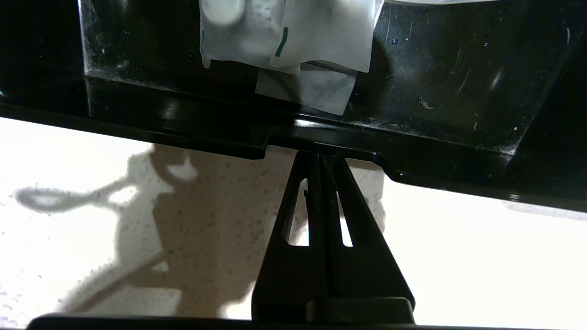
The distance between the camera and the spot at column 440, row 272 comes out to 18.9 cm.
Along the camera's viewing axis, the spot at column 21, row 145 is 14.3 cm out.
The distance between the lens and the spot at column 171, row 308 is 18.8 cm.
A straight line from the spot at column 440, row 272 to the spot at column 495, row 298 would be 5.0 cm long.
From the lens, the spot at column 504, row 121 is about 15.0 cm away.
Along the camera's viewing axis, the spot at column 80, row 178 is 15.0 cm out.
